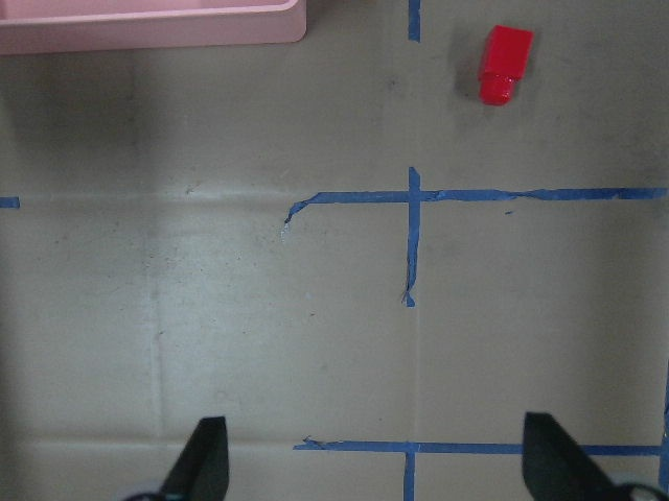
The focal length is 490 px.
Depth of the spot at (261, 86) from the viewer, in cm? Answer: Roughly 43.3 cm.
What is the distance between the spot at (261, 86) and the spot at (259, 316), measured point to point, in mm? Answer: Around 212 mm, point to point.
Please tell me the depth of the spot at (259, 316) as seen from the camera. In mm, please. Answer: It's roughly 461 mm from the lens.
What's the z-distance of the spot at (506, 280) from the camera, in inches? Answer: Close to 17.4 in.
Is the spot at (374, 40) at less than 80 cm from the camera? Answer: Yep.
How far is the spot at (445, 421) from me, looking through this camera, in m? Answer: Roughly 0.462 m from the viewpoint.
